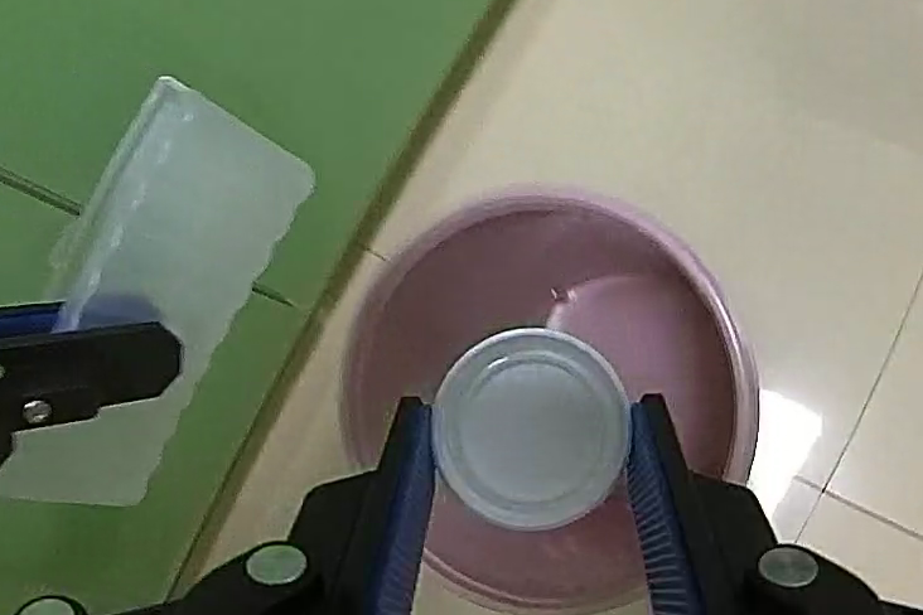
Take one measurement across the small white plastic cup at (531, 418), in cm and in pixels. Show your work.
Actual span: about 3.2 cm
Opposite edges: (531, 328), (531, 532)
Span in pixels = 532 - 328 = 204 px
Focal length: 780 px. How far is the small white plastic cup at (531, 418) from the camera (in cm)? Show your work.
Distance = focal length * actual span / span in pixels = 780 * 3.2 / 204 = 12.2 cm
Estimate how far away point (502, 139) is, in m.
0.725
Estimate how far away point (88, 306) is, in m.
0.147
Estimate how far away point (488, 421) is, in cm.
11.8
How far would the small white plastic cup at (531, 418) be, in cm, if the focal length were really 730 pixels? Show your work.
Distance = focal length * actual span / span in pixels = 730 * 3.2 / 204 = 11.5 cm
